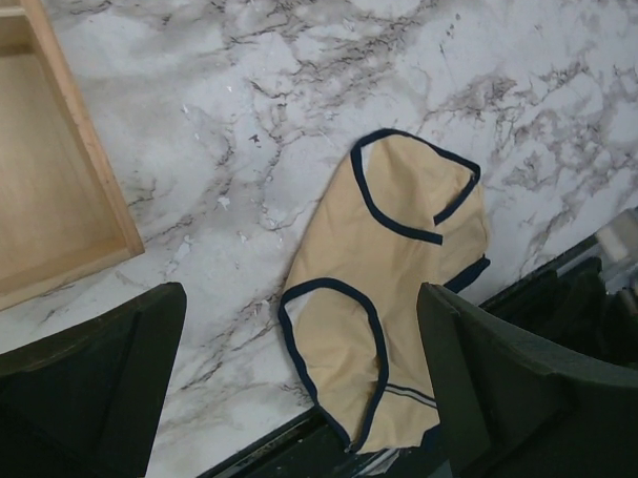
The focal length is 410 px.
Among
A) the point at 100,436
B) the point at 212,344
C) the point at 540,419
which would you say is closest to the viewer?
the point at 540,419

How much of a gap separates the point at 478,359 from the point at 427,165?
0.286 metres

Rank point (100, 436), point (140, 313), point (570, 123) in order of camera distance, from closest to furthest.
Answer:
point (100, 436) < point (140, 313) < point (570, 123)

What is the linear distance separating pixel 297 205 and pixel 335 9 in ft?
0.470

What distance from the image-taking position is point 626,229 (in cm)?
22.7

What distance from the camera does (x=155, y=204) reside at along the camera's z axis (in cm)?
24.7

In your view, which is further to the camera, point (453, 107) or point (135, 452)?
point (453, 107)

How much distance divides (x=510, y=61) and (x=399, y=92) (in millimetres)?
152

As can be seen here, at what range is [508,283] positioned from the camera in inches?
17.57

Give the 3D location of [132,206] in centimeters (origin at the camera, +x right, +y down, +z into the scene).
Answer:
(-10.9, -1.9, 24.0)

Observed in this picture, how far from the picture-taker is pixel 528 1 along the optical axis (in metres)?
0.409

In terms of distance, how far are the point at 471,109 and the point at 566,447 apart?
1.215 feet

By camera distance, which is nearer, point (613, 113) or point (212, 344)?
point (212, 344)

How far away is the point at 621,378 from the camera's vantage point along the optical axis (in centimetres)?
6.2

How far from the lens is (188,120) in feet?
0.823

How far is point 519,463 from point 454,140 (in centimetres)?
33.9

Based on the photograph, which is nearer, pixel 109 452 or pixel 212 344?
pixel 109 452

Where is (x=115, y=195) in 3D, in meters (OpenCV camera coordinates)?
(-0.095, -0.020, 0.190)

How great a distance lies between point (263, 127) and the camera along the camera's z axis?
277mm

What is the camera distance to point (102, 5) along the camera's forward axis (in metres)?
0.220

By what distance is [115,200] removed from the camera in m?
0.190

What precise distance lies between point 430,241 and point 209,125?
0.666 ft

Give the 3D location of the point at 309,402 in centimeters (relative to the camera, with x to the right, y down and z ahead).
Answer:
(-0.8, 13.0, 32.5)
